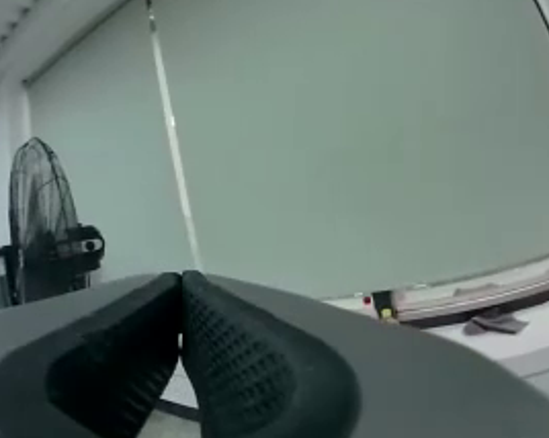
The nearer to the camera, of the point at (x=107, y=260) and the point at (x=289, y=78), is the point at (x=289, y=78).
Relative to the camera, the point at (x=134, y=174) is deeper than the point at (x=54, y=361) by 1.81 metres.
The actual distance between the point at (x=123, y=250) and the point at (x=289, y=78) is close to 1.56 metres.
The segment joining the point at (x=107, y=260) and the point at (x=134, y=174) has a length of 0.72 metres.
Along the optical axis, the point at (x=123, y=250) lies beyond the point at (x=74, y=369) by 1.94 metres.
The z-distance from the camera to the point at (x=216, y=242) is 1.73 metres.
Straight-line distance, the point at (x=216, y=242) to the point at (x=74, y=369): 1.68 metres.
